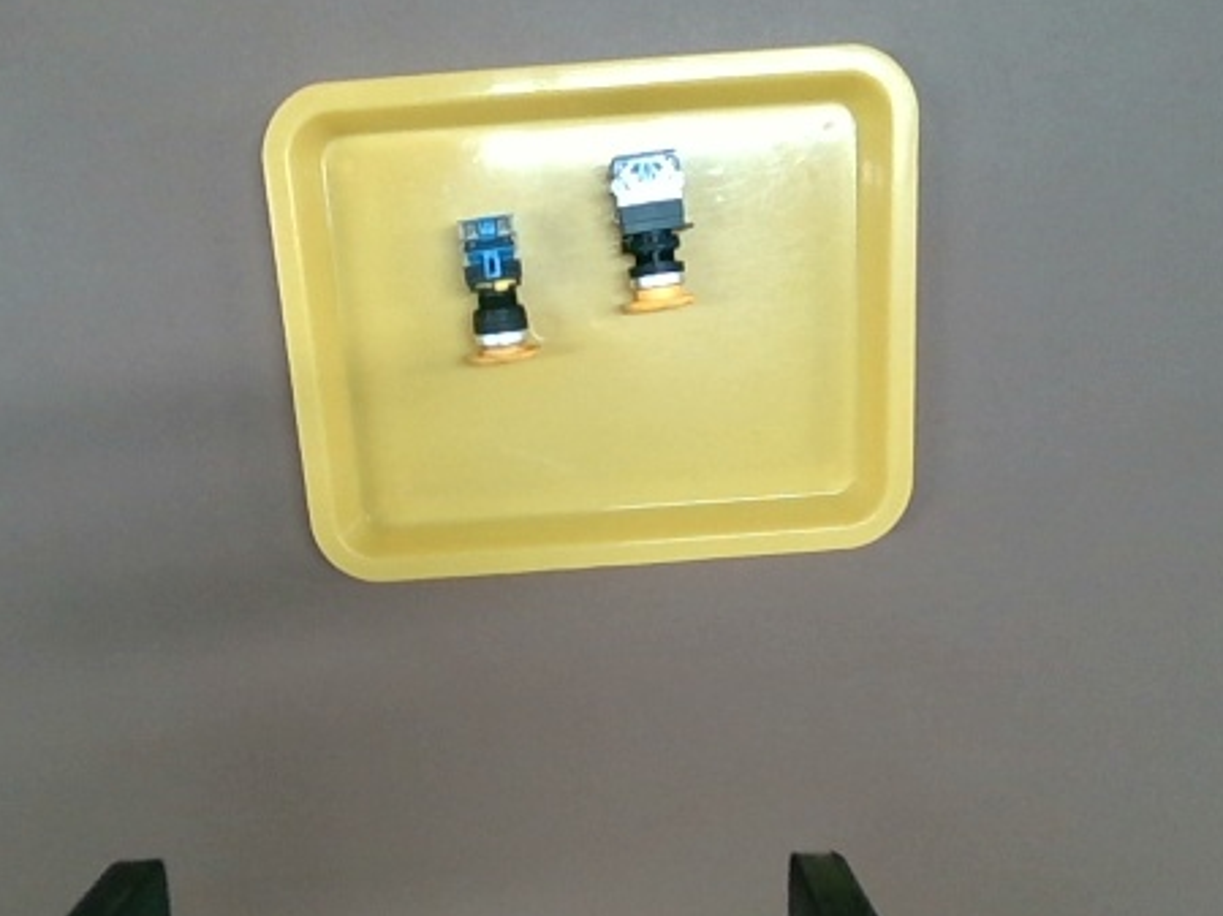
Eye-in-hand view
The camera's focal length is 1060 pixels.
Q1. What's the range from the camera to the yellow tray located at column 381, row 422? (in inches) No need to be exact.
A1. 23 inches.

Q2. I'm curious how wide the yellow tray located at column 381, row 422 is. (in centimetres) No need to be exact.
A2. 33 centimetres.

